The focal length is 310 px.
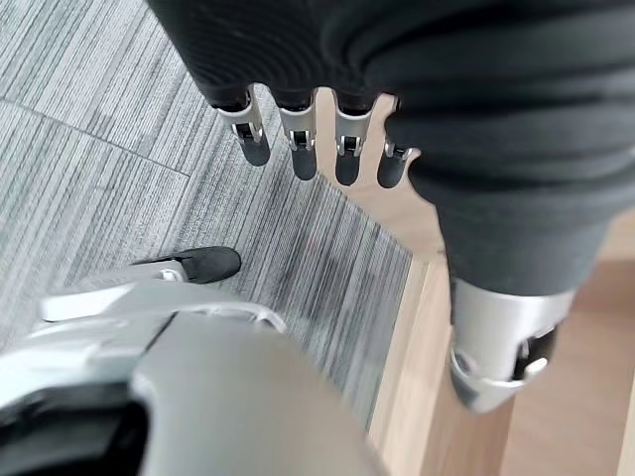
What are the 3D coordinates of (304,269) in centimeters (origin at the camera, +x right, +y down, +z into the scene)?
(-4.0, 2.7, 62.8)

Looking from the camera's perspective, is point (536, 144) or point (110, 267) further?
point (110, 267)

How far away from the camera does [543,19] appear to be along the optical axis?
0.133 feet

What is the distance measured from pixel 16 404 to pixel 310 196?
1.814 feet

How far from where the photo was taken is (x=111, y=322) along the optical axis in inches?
6.54

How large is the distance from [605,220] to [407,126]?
4.0 centimetres

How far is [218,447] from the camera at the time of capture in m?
0.10

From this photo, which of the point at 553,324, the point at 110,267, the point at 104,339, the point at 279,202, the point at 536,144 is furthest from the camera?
the point at 279,202

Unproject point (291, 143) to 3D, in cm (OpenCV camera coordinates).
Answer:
(-1.8, -6.1, 16.8)

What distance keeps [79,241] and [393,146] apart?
547mm

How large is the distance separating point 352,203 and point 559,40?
0.64 m

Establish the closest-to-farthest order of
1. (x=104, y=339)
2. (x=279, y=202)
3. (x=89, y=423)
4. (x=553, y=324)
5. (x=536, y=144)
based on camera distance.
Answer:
(x=536, y=144), (x=553, y=324), (x=89, y=423), (x=104, y=339), (x=279, y=202)

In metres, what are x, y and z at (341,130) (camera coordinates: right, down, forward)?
(0.008, -0.059, 0.146)

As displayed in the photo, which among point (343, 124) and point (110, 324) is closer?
point (343, 124)

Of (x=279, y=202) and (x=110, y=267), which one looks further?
(x=279, y=202)

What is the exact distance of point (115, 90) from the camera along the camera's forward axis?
519 millimetres

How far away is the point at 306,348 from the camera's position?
62.6cm

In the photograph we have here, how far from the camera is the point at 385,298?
0.70m

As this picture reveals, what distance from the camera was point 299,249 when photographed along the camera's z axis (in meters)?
0.62

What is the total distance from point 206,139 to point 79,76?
20.7 centimetres

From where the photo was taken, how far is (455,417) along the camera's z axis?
67.1 centimetres

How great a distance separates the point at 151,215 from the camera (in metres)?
0.53

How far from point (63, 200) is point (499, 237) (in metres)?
0.62
